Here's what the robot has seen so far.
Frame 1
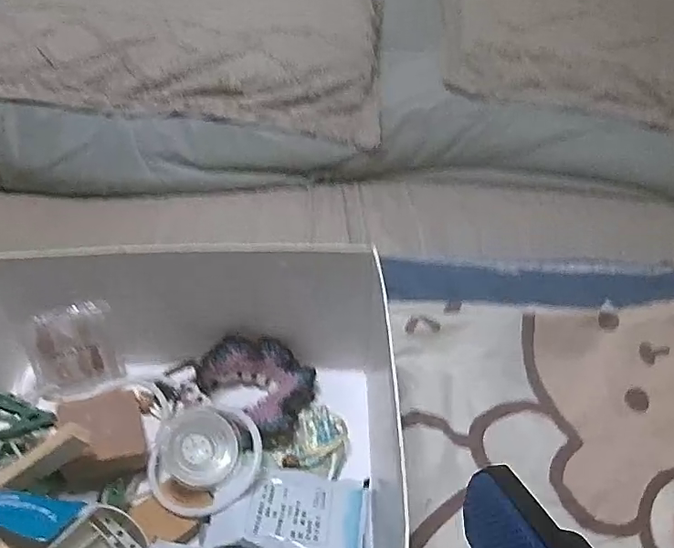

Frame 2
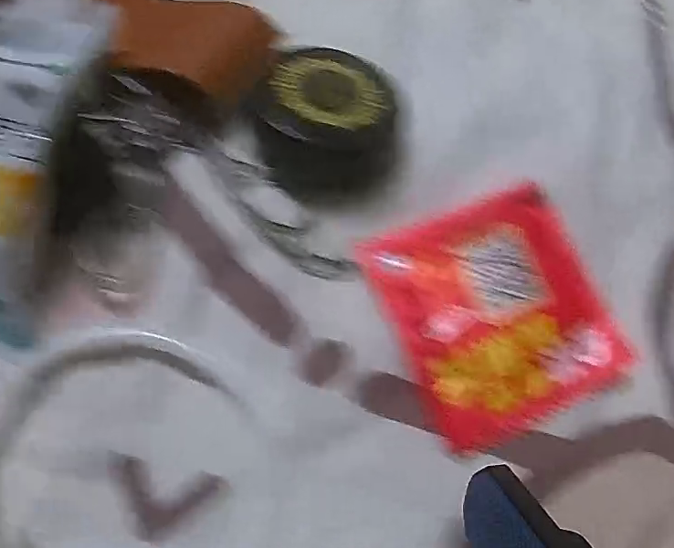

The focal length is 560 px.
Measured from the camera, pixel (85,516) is 12.2 centimetres away.
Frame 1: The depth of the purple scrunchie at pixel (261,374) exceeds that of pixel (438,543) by 9.5 centimetres.
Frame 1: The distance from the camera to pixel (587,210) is 68.7 centimetres.
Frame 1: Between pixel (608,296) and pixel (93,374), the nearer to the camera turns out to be pixel (93,374).
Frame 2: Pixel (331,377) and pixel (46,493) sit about 8.1 centimetres from each other.
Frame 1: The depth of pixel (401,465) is 23.8 centimetres.
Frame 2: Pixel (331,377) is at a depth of 14.3 centimetres.
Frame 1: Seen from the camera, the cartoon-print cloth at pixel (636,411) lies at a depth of 40.7 centimetres.
